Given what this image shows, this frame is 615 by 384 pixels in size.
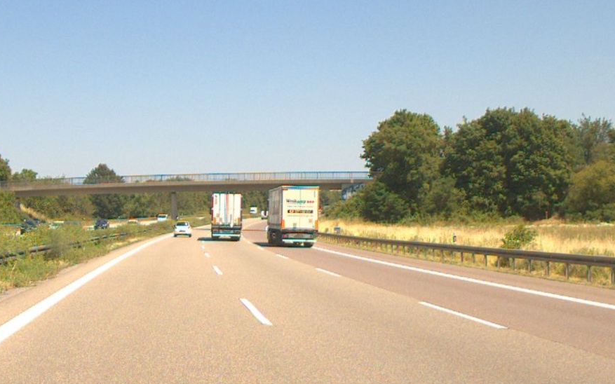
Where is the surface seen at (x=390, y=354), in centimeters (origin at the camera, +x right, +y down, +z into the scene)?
(101, 191, 1414)

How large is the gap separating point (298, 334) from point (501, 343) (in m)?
2.81

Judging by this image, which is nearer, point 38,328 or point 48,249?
point 38,328

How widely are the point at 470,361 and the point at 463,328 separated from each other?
426 centimetres

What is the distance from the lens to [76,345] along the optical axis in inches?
555

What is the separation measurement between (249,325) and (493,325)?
409 cm

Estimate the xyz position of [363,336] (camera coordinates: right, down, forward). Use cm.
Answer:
(79, 197, 1638)

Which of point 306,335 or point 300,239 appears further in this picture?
point 300,239

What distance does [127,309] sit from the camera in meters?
20.2

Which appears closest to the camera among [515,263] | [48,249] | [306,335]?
[306,335]

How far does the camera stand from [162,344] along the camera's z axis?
47.5 feet

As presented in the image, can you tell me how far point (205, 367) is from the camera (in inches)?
482

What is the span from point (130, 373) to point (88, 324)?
579 cm

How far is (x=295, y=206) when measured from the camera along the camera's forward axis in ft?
253

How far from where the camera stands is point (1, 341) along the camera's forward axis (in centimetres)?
1443

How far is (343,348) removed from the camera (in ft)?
47.8

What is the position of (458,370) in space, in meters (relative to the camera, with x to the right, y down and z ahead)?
(1.64, 1.87, 12.64)

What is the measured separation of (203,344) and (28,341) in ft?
7.53

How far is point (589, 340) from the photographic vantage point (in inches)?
654

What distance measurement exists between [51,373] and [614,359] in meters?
6.95

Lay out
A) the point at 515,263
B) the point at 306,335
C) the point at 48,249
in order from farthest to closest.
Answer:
the point at 515,263
the point at 48,249
the point at 306,335

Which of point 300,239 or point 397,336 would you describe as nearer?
point 397,336

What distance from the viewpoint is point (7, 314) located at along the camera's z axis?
725 inches
